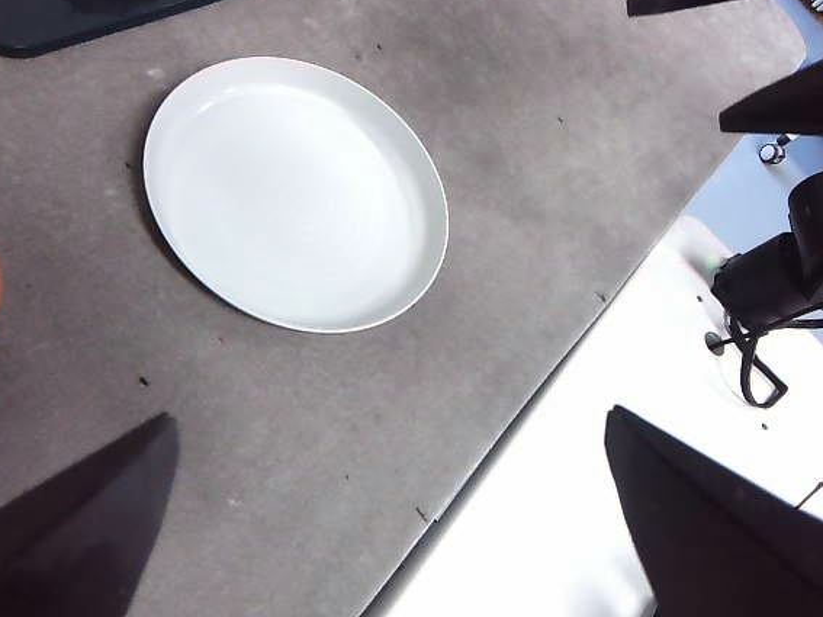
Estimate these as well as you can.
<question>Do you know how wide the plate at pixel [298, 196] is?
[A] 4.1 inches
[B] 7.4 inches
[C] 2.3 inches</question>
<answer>B</answer>
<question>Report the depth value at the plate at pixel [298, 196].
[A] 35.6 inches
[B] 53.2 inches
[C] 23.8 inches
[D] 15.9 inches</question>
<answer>D</answer>
